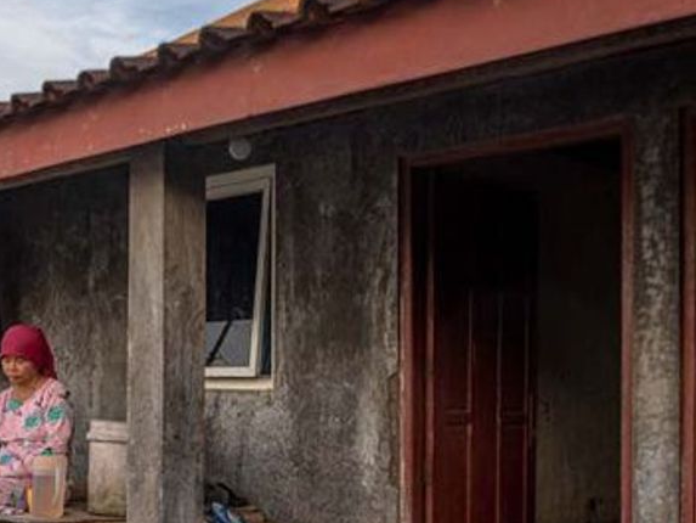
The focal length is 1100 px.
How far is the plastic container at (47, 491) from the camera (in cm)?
677.0
